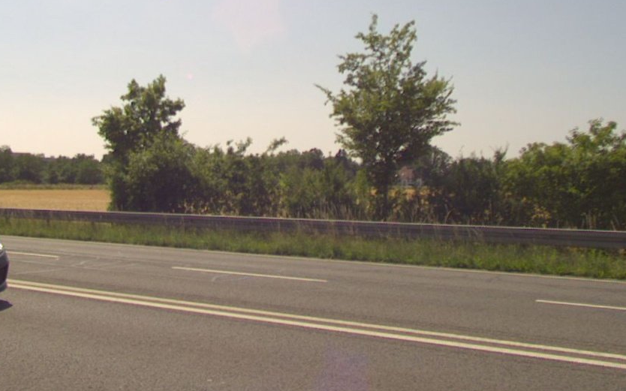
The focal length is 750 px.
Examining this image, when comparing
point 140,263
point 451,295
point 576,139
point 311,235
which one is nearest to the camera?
point 451,295

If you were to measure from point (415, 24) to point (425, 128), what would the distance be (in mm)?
3176

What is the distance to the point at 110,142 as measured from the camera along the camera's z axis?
2589cm

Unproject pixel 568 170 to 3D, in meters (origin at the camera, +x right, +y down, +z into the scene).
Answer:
(6.23, -0.62, 19.56)

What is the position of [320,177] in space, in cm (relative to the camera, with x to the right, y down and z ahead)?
(19, -53, 2296)

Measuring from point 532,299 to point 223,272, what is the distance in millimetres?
4863

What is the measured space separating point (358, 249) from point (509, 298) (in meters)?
6.14

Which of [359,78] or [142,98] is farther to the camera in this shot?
[142,98]

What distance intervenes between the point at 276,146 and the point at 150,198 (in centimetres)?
455

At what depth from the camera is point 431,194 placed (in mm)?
21883

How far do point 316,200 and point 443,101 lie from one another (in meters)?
4.63

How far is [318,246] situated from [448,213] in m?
5.49

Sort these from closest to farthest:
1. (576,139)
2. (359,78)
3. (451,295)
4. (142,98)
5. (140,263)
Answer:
(451,295) < (140,263) < (576,139) < (359,78) < (142,98)

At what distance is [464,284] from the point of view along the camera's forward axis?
11759 mm

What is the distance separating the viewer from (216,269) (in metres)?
13.0

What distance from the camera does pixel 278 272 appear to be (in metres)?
12.7

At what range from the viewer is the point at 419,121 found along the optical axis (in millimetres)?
22421

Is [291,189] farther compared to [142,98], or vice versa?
[142,98]

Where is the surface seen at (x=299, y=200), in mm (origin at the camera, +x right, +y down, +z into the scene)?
(-441, 153, 23604)

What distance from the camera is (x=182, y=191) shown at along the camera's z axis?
2411 centimetres

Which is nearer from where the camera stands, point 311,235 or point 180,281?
point 180,281

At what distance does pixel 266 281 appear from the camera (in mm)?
11460

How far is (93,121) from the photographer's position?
25.9 m
